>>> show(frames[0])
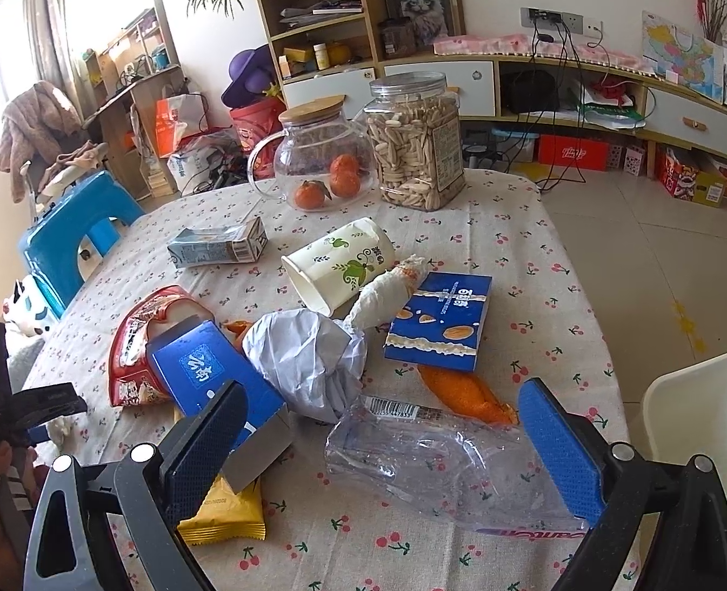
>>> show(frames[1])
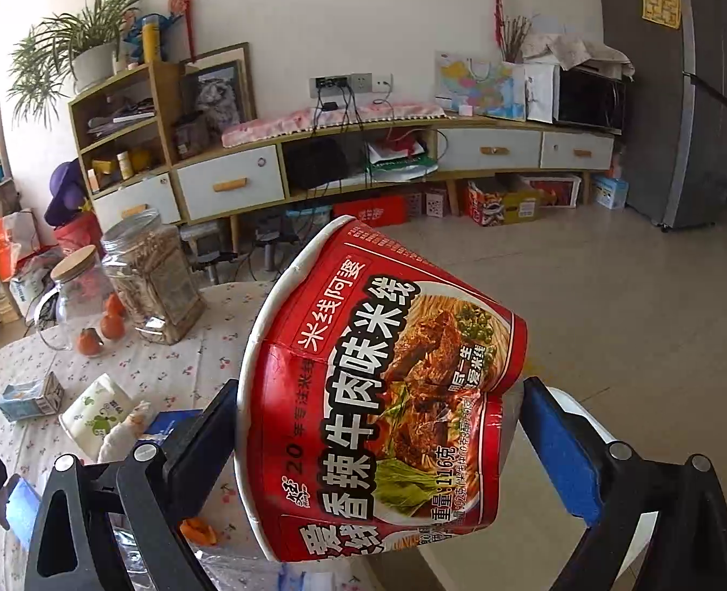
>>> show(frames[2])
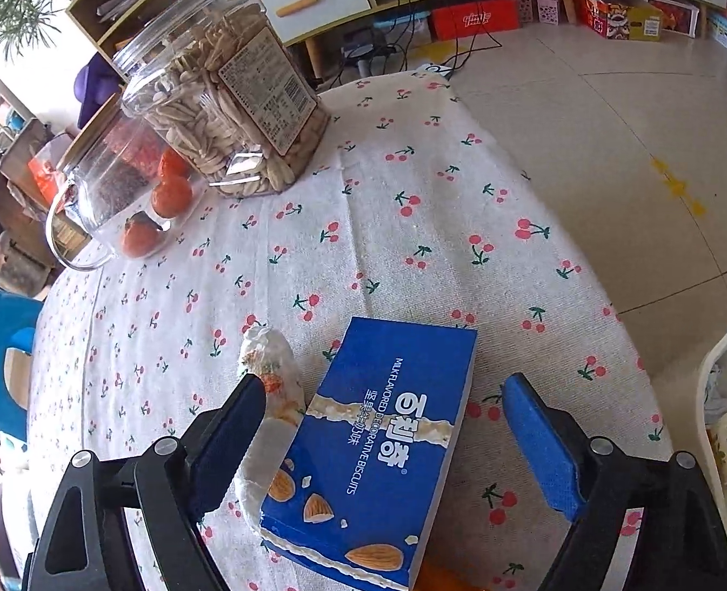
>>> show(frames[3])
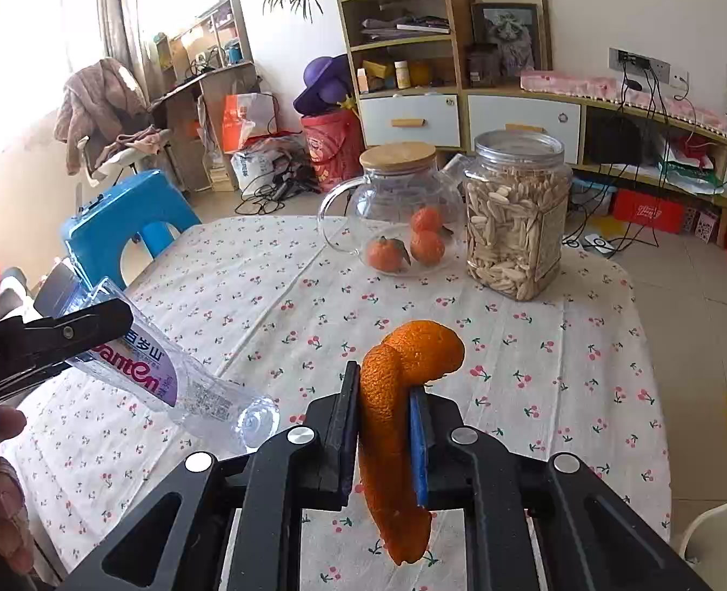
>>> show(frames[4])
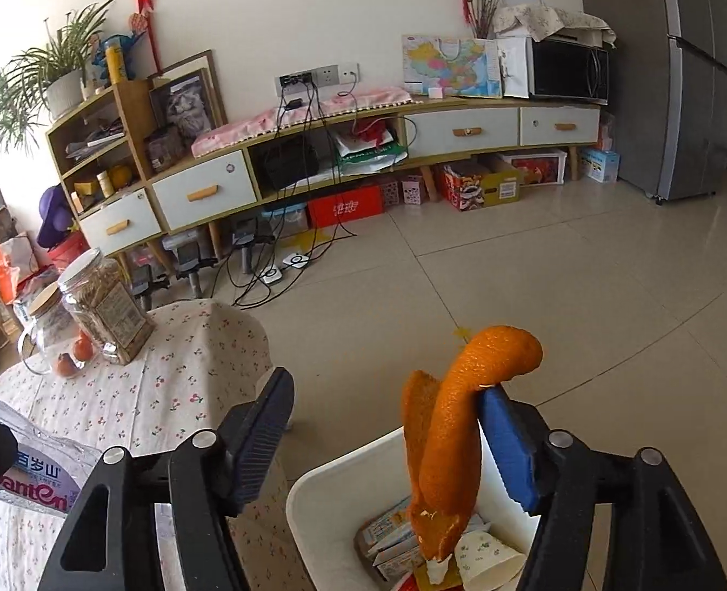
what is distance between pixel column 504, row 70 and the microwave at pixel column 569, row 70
Around 11.0 in.
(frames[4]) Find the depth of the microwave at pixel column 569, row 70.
About 35.9 in.
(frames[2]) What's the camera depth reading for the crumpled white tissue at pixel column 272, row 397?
It's roughly 4.9 in from the lens.
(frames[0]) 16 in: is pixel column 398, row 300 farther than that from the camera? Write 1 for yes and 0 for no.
0
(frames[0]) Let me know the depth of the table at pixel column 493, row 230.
Around 12.7 in.
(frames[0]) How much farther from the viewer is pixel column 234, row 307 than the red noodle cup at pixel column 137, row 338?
By about 3.2 in.
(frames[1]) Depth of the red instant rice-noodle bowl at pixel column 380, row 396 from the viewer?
Close to 3.7 in.
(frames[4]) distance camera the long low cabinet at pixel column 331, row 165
Around 44.4 in.
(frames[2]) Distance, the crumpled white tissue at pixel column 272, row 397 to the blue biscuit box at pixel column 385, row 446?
Looks like 2.0 in.
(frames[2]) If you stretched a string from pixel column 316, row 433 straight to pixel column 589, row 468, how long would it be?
I get 3.5 in.
